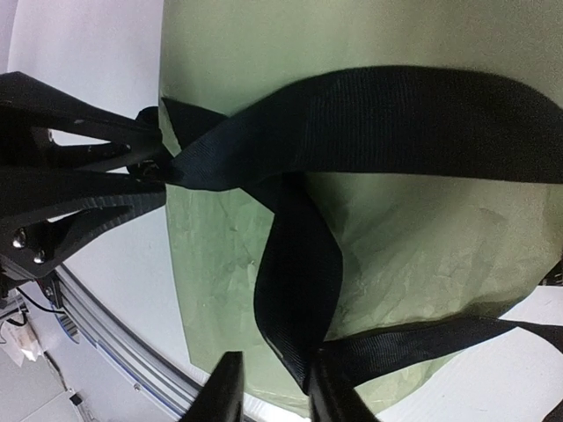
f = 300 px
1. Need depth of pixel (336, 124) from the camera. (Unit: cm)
9.4cm
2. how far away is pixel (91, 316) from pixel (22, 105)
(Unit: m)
0.333m
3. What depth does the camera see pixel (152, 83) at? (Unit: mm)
191mm
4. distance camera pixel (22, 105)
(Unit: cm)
8.3cm
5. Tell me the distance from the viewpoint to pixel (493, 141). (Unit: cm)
7.5cm
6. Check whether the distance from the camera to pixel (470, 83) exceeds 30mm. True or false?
true
